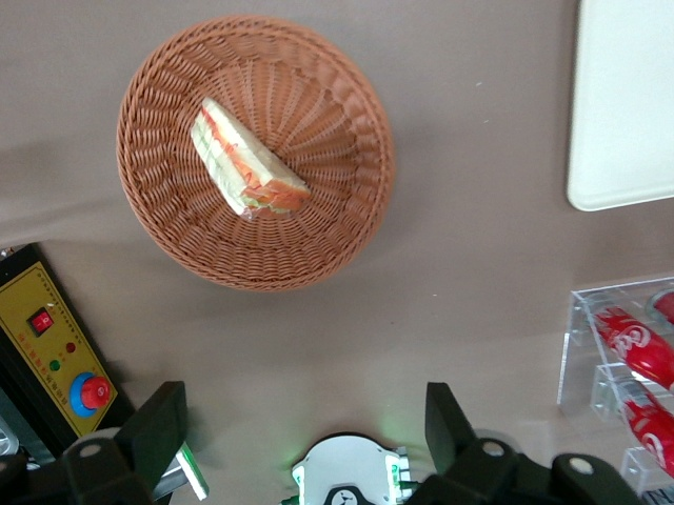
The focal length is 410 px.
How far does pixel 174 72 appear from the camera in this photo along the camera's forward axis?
408 millimetres

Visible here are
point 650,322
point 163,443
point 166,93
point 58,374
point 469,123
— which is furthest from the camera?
point 650,322

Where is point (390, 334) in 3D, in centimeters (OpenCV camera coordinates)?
(7.4, 11.2, 60.3)

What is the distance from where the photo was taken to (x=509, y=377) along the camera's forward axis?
64.6 cm

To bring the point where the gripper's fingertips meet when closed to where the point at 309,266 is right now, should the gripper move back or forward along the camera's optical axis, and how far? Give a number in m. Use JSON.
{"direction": "forward", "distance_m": 0.334}

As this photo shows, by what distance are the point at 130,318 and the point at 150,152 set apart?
257mm

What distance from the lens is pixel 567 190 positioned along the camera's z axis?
0.515m

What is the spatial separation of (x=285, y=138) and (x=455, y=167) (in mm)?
207

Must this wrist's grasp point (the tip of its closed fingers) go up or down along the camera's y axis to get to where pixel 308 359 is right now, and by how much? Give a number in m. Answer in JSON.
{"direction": "down", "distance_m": 0.101}

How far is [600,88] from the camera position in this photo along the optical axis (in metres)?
0.462

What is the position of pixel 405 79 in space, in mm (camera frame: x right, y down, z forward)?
(74, -199, 453)

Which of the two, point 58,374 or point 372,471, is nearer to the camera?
point 58,374

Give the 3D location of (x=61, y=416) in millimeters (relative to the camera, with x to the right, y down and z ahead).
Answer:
(-346, 197, 504)

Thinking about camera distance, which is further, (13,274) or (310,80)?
(13,274)

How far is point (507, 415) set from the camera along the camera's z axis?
0.681 metres

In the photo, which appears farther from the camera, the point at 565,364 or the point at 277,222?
the point at 565,364

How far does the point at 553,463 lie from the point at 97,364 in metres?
0.631

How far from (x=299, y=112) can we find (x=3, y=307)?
15.61 inches

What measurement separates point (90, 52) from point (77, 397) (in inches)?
16.58

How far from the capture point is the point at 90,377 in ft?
1.823

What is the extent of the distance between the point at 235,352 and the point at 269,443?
7.72 inches

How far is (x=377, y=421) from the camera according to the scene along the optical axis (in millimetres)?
678

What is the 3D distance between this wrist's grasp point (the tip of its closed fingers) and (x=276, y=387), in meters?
0.508

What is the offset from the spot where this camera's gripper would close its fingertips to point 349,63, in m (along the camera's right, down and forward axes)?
(0.021, -0.241, 0.231)

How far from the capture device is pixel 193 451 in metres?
0.698

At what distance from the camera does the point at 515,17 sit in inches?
16.93

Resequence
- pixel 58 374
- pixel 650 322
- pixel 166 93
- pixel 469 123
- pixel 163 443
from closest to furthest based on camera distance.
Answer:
pixel 163 443 → pixel 166 93 → pixel 469 123 → pixel 58 374 → pixel 650 322
